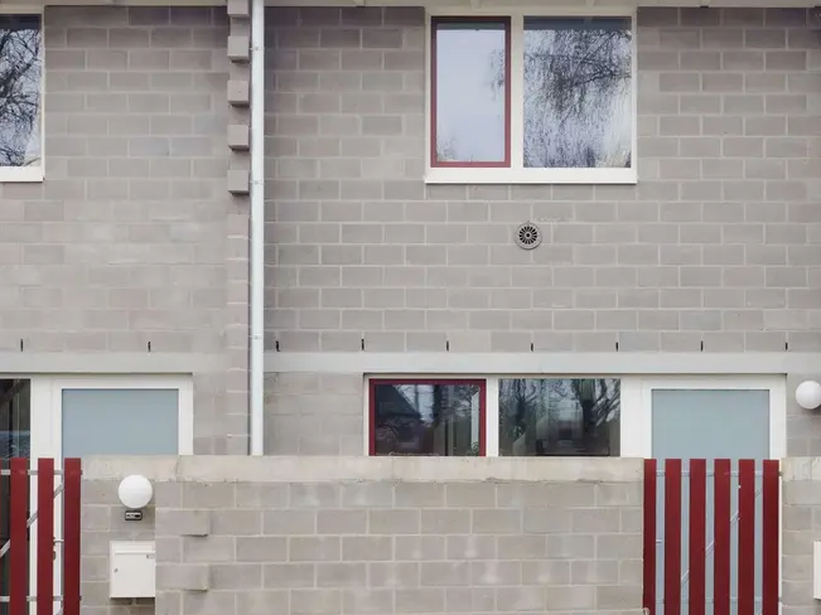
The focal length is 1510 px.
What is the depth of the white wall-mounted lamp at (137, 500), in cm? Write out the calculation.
Endpoints: (135, 474), (135, 521)
True span ≈ 29.6 cm
Span in the image = 521 - 474 = 47 px
Depth = focal length × true span / span in the image = 1510 × 29.6 / 47 = 951.0 cm
